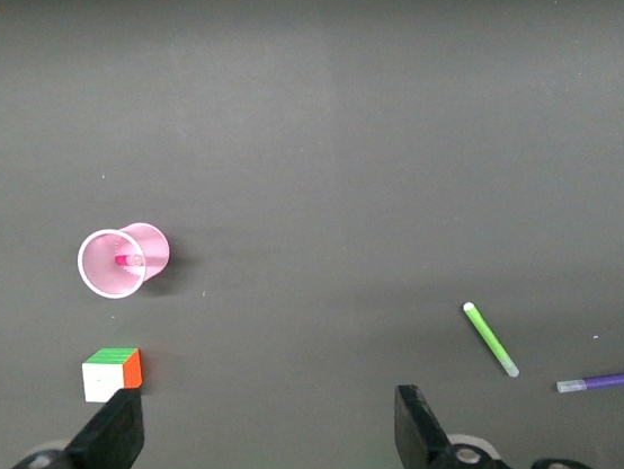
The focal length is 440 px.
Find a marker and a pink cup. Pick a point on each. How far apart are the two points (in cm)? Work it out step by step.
Marker: pixel (470, 309), depth: about 62.3 cm
Pink cup: pixel (117, 258), depth: about 62.7 cm
Gap in the image plane: about 51.1 cm
Depth gap = 62.7 - 62.3 = 0.4 cm
Straight-line distance = sqrt(gap in the image plane^2 + depth gap^2) = sqrt(51.1^2 + 0.4^2) = 51.1 cm
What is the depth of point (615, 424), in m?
0.65
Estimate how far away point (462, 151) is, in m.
0.59
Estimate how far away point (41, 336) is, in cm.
68.7
